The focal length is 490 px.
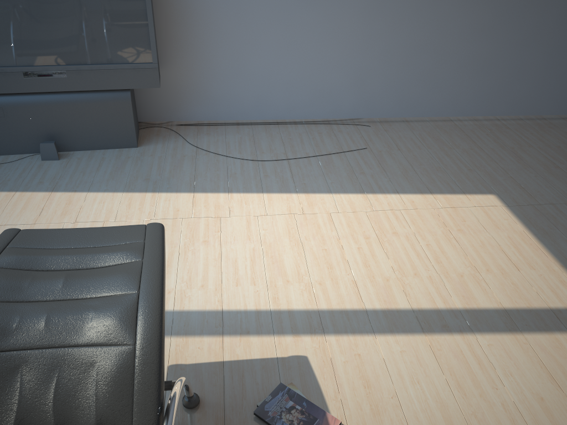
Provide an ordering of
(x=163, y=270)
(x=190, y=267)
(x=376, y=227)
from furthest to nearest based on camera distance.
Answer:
(x=376, y=227), (x=190, y=267), (x=163, y=270)

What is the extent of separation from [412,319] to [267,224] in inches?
44.9

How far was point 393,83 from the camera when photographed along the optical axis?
182 inches

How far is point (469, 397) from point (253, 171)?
2297mm

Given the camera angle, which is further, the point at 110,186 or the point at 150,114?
the point at 150,114

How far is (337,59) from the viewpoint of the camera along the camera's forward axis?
4.44 m

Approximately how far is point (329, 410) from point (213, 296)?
90cm

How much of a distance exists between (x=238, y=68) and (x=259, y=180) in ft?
4.06

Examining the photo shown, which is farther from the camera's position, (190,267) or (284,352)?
(190,267)

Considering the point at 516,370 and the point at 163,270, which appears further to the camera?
the point at 516,370

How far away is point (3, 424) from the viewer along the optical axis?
1.37 m

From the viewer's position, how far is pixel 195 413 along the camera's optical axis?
2.04 metres

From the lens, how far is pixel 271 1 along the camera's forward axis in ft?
13.5

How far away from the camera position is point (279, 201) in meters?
3.49

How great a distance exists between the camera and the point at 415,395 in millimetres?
2147

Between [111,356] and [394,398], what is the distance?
1.26m

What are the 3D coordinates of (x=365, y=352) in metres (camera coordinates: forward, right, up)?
(2.34, 0.39, -0.67)

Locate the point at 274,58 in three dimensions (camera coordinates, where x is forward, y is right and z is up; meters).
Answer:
(4.36, -0.08, 1.37)

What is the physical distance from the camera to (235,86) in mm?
4455

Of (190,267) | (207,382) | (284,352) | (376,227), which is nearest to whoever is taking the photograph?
(207,382)

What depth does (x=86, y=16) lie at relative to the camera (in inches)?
142

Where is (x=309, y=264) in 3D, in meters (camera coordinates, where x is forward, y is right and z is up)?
(2.90, 0.16, -0.31)

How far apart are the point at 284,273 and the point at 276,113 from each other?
2.23m
